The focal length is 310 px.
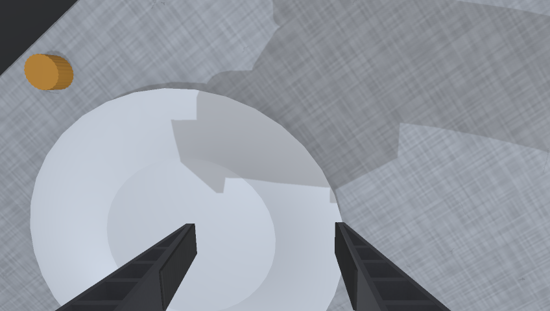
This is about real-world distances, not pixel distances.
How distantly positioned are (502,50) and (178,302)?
26.6cm

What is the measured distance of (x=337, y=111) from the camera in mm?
190

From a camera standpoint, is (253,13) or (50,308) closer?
(253,13)

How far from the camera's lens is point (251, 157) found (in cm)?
18.9

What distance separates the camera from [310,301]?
0.207 meters

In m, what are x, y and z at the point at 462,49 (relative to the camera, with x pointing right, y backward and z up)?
(0.108, -0.178, 0.061)

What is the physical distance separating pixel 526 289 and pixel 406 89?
0.166 meters

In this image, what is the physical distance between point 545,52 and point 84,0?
10.61 inches

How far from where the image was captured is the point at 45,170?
0.628 feet

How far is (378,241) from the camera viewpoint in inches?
8.25

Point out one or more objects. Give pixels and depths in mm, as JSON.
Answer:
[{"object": "plate", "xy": [180, 179], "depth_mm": 201}, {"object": "cap", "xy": [48, 72], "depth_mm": 180}]

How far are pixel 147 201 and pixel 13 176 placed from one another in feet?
0.311

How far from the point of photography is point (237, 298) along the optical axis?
22.1 cm

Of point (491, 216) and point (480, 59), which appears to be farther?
point (491, 216)

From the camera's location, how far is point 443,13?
0.572 ft

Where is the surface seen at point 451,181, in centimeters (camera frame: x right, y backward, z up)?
(11.3, -19.7, -1.7)

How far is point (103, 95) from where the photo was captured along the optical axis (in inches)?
7.66

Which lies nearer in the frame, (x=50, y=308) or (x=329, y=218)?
(x=329, y=218)
